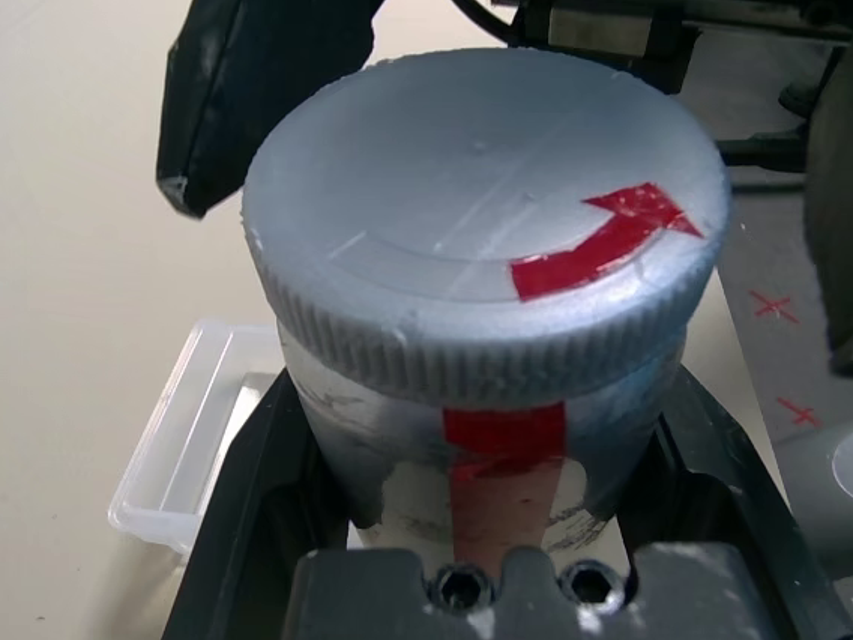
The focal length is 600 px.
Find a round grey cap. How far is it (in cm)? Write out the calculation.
Position in the image: (481, 223)
Edges: (245, 228), (723, 228)
Size in pixels = 723 - 245 = 478 px
True size ~ 5.2 cm
Depth = focal length * true size / size in pixels = 600 * 5.2 / 478 = 6.5 cm
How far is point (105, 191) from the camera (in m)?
0.372
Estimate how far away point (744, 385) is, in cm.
28.7
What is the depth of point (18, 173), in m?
0.380
